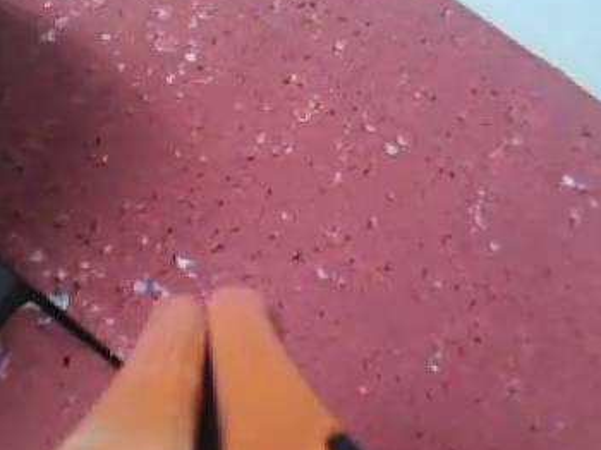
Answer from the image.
Could you estimate how far the surface at (x=47, y=198) is from the camera (cm)? A rough figure will do. Reply in plain English. -> In camera coordinates, the surface at (x=47, y=198) has a depth of 18 cm.
Could you estimate how far the surface at (x=297, y=375) is from the camera (cm)? A rough figure will do. Reply in plain English. -> In camera coordinates, the surface at (x=297, y=375) has a depth of 10 cm.
Could you estimate how far the surface at (x=67, y=184) is from the camera (cm)? A rough figure will do. Reply in plain English. -> In camera coordinates, the surface at (x=67, y=184) has a depth of 18 cm.
